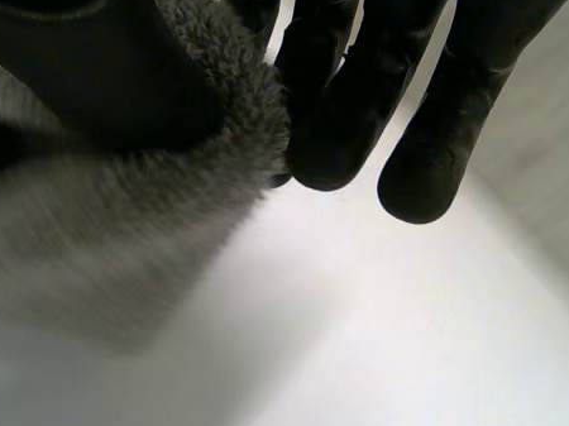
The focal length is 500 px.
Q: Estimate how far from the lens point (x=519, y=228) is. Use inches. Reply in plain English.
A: In camera coordinates, point (x=519, y=228) has a depth of 24.6 in.
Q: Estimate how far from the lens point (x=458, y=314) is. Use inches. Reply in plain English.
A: In camera coordinates, point (x=458, y=314) has a depth of 19.7 in.
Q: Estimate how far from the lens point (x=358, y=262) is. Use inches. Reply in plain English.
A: In camera coordinates, point (x=358, y=262) has a depth of 17.5 in.
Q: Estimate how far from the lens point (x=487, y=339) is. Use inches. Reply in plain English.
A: In camera coordinates, point (x=487, y=339) has a depth of 19.8 in.
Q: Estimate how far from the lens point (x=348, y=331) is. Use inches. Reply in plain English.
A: In camera coordinates, point (x=348, y=331) has a depth of 15.3 in.
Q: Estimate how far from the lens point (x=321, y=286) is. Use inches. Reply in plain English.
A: In camera coordinates, point (x=321, y=286) has a depth of 15.6 in.
